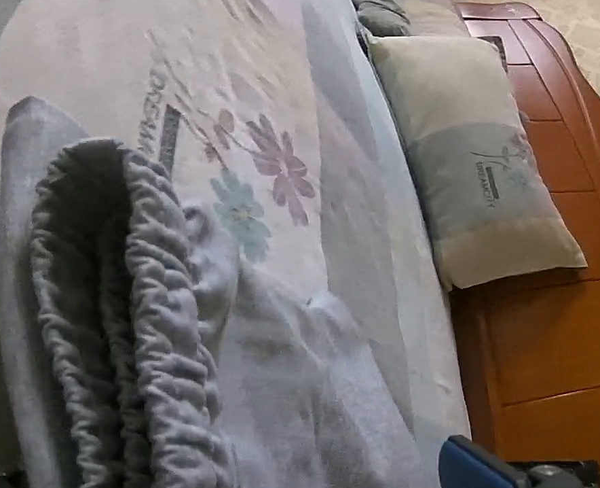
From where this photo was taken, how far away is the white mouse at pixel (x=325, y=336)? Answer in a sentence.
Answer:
I don't see the white mouse anywhere in the frame.
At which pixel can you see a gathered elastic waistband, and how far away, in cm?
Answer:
(x=142, y=351), 10.2 cm
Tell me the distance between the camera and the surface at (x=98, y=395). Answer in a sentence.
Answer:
It's about 10.1 cm away.
